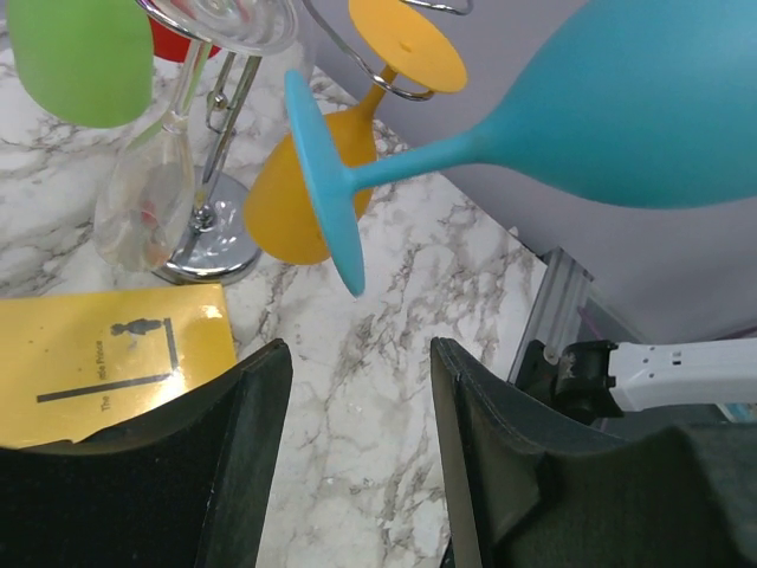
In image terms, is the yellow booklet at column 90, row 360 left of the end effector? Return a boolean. true
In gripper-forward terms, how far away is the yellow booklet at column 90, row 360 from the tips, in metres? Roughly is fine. 0.13 m
